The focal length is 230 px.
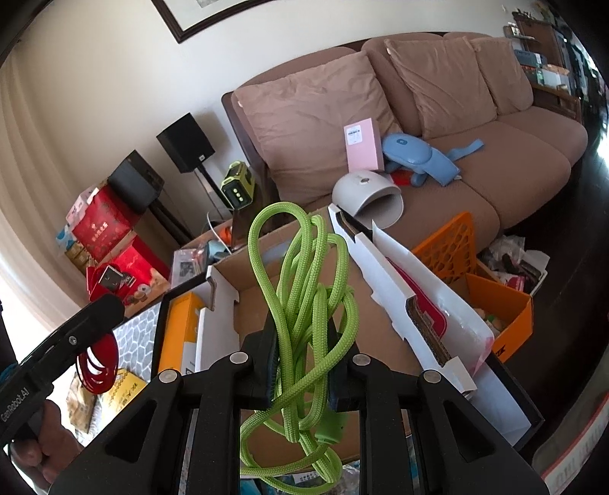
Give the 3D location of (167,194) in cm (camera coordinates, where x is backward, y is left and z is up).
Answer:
(-99.9, 64.1, 28.6)

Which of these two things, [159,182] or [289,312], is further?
[159,182]

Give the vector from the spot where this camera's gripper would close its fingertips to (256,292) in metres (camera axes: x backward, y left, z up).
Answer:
(-0.187, 0.058, -0.017)

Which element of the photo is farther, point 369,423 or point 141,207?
point 141,207

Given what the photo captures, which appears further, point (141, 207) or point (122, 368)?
point (141, 207)

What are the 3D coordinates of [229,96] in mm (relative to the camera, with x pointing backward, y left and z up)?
(-840, 306, 692)

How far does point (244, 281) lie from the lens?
32.0 cm

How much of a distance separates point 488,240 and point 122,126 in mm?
1563

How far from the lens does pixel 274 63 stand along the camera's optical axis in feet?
2.671

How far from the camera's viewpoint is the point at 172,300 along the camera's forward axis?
11.85 inches

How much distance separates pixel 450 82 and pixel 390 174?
62.5 cm

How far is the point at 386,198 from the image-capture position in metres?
0.606

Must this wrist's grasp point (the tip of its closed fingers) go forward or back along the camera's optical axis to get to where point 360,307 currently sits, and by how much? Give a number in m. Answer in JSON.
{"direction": "forward", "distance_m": 0.102}

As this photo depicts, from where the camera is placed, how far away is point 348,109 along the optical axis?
708 millimetres

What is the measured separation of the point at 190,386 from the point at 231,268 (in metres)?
0.244

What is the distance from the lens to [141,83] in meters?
0.705

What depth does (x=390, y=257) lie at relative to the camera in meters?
0.198

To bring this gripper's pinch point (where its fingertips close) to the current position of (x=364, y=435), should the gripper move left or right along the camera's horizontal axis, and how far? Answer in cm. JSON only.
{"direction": "right", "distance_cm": 1.7}

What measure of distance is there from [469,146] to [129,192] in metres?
1.307

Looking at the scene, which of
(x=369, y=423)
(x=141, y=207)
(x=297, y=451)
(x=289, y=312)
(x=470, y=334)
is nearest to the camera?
(x=369, y=423)

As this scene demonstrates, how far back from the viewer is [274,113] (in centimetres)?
72.6

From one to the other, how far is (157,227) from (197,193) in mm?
275

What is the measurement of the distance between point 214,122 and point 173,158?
0.898ft

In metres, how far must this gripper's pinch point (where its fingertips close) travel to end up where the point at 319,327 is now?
0.047

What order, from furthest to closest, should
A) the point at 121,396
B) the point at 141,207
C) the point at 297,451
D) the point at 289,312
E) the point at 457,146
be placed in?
the point at 141,207 → the point at 457,146 → the point at 121,396 → the point at 297,451 → the point at 289,312

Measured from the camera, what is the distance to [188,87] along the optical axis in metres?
0.798

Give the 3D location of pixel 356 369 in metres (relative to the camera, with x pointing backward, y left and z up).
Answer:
(-0.073, -0.020, -0.041)
